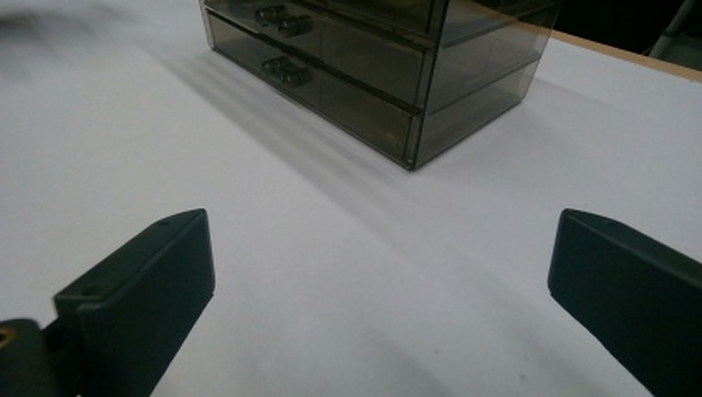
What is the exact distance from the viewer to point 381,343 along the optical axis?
0.430 feet

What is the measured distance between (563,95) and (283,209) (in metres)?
0.241

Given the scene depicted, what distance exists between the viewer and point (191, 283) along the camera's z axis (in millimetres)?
76

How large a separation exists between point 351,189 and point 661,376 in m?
0.141

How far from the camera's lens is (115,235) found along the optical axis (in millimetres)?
162

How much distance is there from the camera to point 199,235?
7.9cm

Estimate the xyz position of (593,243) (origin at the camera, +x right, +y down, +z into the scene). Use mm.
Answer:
(55, 10, 81)

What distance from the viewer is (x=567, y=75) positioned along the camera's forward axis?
0.309m

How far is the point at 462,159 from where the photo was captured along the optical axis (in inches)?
8.43

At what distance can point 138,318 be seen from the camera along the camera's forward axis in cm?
5.9

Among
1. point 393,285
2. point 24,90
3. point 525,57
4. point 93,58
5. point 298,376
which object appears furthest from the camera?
point 93,58

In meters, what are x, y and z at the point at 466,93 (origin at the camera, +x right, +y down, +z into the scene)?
(0.064, -0.058, 0.197)

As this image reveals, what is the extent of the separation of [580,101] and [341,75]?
0.193 metres

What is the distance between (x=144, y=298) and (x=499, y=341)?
0.121 metres

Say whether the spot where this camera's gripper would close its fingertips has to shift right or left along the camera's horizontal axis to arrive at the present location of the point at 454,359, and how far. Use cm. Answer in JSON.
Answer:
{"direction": "right", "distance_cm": 2.8}

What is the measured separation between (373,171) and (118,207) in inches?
5.17

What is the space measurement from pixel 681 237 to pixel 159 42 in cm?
40.3

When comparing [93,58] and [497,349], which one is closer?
[497,349]

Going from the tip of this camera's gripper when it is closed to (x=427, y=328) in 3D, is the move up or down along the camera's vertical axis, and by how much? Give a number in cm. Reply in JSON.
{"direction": "down", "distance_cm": 4.3}

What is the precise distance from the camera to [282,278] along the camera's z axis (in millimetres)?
150

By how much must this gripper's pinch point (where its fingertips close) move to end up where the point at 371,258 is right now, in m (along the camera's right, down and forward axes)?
(0.001, 0.020, 0.046)

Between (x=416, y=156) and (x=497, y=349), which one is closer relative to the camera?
(x=497, y=349)

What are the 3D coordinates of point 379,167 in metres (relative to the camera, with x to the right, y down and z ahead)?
(0.017, -0.017, 0.206)

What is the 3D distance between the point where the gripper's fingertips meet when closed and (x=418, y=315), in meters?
0.051

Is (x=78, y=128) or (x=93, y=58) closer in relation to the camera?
(x=78, y=128)

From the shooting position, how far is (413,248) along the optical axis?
0.537 feet

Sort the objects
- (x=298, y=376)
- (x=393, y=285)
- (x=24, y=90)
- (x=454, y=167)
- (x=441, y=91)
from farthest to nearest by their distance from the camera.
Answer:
1. (x=24, y=90)
2. (x=454, y=167)
3. (x=441, y=91)
4. (x=393, y=285)
5. (x=298, y=376)
